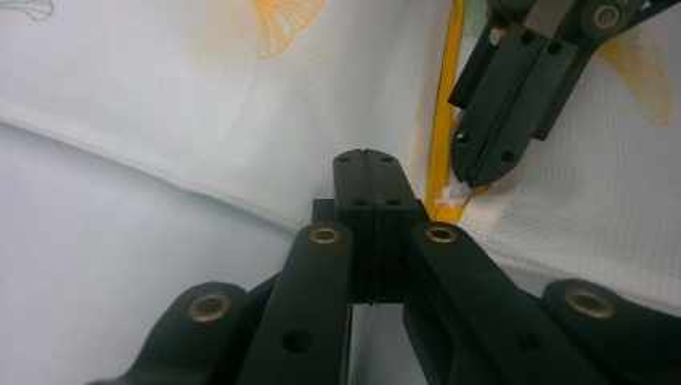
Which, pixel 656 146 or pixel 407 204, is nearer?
pixel 407 204

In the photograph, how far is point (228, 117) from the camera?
122mm

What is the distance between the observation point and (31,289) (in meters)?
0.10

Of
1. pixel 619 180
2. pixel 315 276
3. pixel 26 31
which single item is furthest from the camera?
pixel 26 31

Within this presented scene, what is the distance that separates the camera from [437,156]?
0.10m

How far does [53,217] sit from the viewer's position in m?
0.11

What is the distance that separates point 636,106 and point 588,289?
10.5 centimetres

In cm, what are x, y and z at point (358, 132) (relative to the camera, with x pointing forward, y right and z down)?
(11.0, 0.6, -1.9)

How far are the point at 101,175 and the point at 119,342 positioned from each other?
5.3 cm

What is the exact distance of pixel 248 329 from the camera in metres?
0.06

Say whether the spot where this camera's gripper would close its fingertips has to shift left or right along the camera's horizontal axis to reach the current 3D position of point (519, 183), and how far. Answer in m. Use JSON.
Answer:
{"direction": "right", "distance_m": 0.044}

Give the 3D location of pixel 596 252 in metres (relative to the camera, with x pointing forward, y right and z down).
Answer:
(0.094, 0.071, 0.017)

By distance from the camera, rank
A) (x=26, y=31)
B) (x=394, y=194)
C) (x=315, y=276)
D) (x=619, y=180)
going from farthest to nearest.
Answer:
1. (x=26, y=31)
2. (x=619, y=180)
3. (x=394, y=194)
4. (x=315, y=276)

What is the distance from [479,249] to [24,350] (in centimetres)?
11.5

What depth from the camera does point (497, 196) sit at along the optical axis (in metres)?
0.10

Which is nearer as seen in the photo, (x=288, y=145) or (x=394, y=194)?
(x=394, y=194)

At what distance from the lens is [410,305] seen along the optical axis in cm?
7.8

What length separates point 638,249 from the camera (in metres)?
0.09

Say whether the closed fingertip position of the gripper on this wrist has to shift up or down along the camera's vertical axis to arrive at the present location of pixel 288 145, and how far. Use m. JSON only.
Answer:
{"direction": "up", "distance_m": 0.021}

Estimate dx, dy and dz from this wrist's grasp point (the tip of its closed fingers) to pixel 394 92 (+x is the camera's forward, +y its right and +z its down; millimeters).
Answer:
(6, 8, -41)

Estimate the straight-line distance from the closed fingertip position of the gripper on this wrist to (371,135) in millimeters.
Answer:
25

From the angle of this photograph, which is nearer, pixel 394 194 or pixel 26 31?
pixel 394 194

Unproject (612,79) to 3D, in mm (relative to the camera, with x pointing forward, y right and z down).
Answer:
(132, 105, -43)

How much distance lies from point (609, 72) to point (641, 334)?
12.1cm

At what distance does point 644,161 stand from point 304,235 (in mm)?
110

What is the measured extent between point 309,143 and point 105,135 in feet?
0.23

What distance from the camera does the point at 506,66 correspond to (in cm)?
9.4
